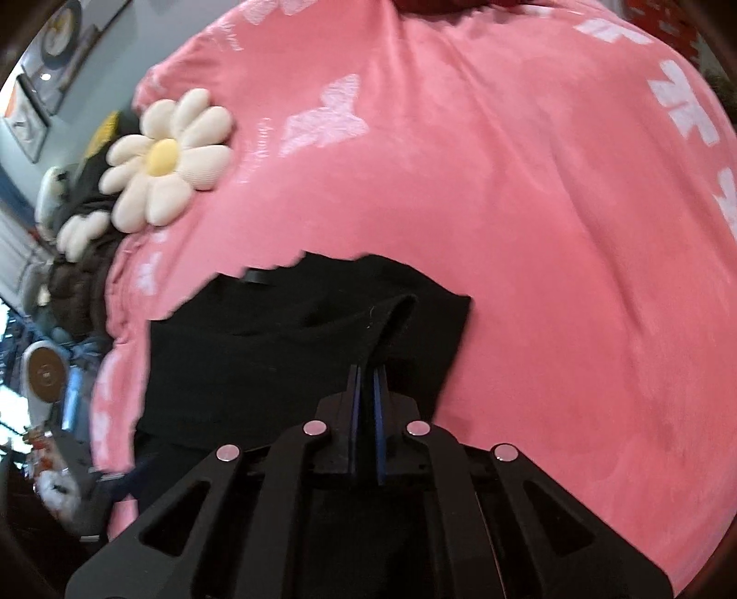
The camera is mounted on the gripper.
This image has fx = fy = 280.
- distance from camera to point (533,340): 0.18 m
- the small garment seen at (286,364) depth: 0.20 m
- the pink blanket seen at (530,231) / the small garment seen at (286,364) distance: 0.25 m
- the pink blanket seen at (530,231) z distance from camera: 0.24 m
- point (154,242) range from camera: 0.58 m
- point (488,271)-to-point (266,138) depth gap: 0.39 m
- point (135,213) z distance from camera: 0.57 m
